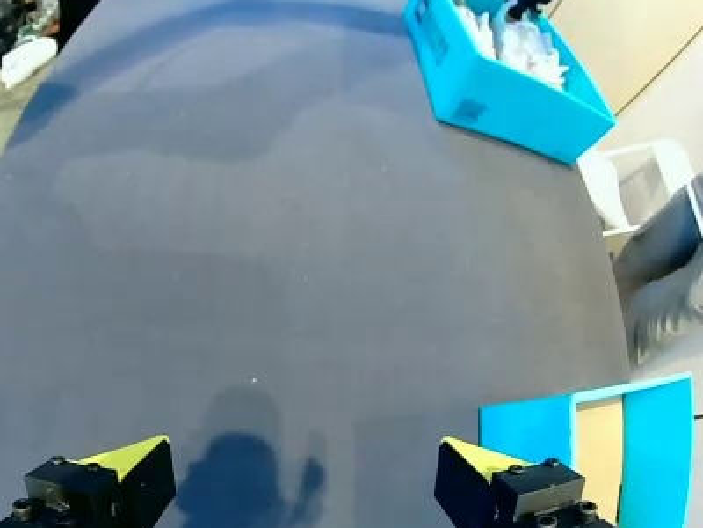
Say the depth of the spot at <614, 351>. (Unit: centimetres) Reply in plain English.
The spot at <614, 351> sits about 47.4 cm away.
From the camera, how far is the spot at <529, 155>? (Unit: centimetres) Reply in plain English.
Roughly 57.3 cm from the viewpoint.
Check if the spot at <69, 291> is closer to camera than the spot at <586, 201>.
yes
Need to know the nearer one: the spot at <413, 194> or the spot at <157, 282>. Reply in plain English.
The spot at <157, 282> is the nearer one.
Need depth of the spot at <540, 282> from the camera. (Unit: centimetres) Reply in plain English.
The camera is 46.9 cm from the spot at <540, 282>.
